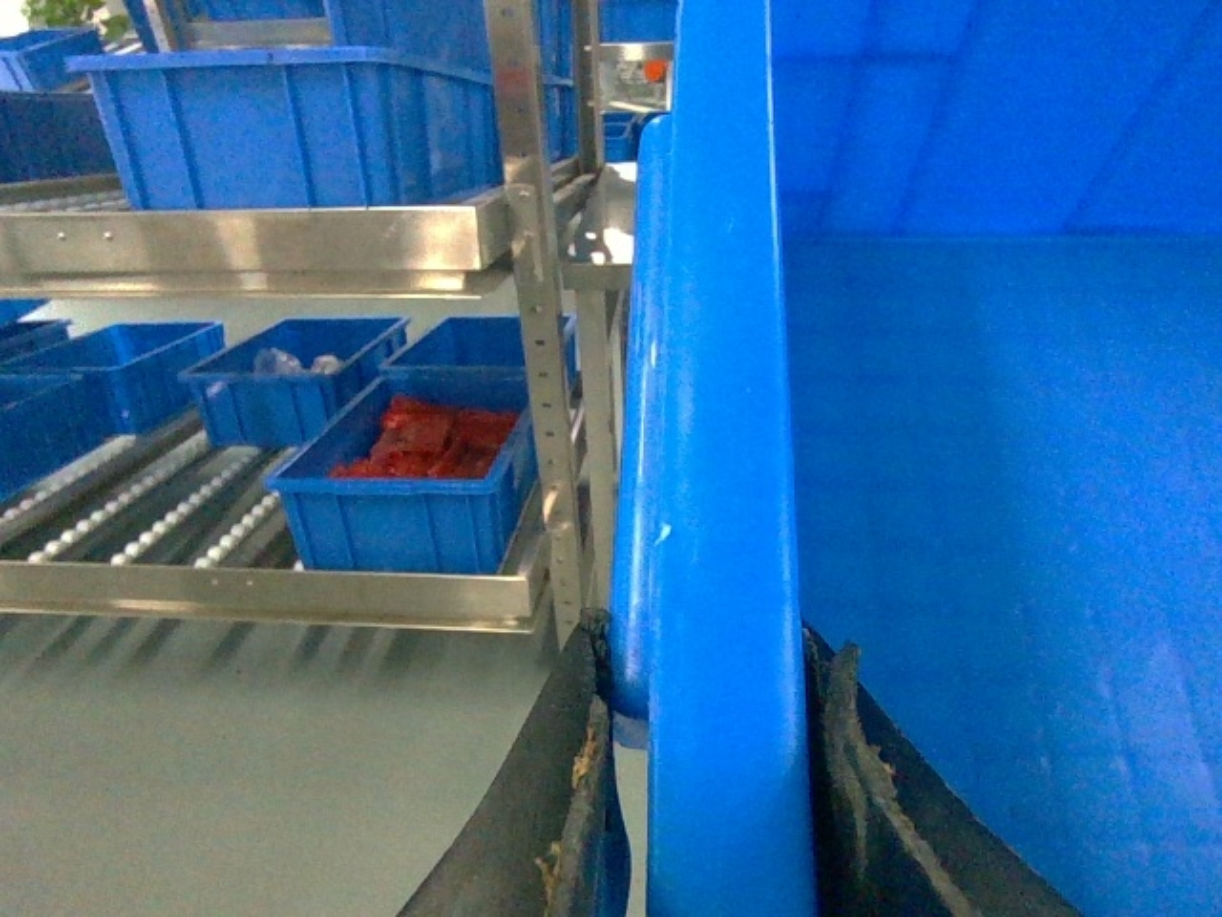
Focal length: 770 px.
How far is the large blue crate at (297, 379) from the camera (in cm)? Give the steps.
True span ≈ 48.4 cm
Endpoints: (206, 425), (406, 325)
Apparent span = sqrt((406 - 206)^2 + (425 - 325)^2) = 224 px
Distance = focal length * true span / apparent span = 770 * 48.4 / 224 = 166.4 cm
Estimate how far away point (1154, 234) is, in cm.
28.4
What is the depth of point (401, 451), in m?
1.340
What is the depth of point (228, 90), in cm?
79.7
